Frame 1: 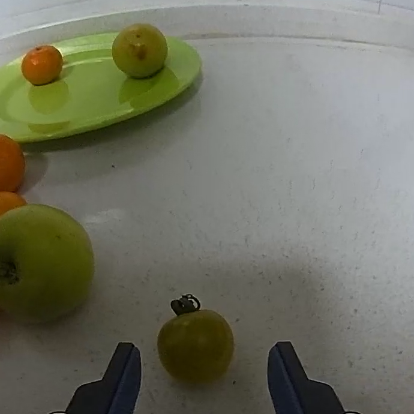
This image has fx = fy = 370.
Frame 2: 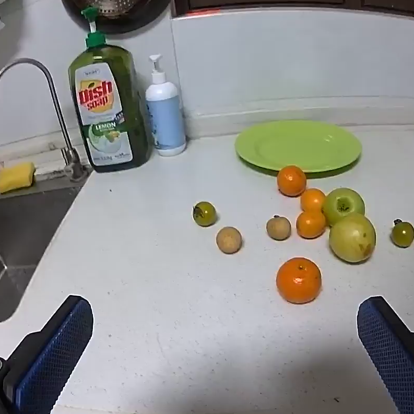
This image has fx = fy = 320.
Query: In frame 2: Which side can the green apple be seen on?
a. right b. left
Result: a
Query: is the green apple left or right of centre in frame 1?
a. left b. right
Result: a
